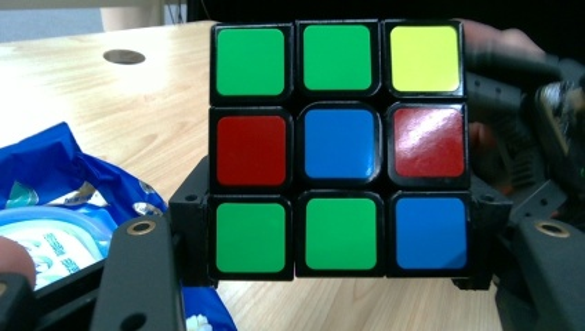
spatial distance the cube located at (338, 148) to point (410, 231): 26 millimeters
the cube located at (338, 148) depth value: 72 millimeters
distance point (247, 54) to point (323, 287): 172 millimeters
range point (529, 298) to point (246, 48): 83 millimeters
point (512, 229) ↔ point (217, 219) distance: 73 millimeters
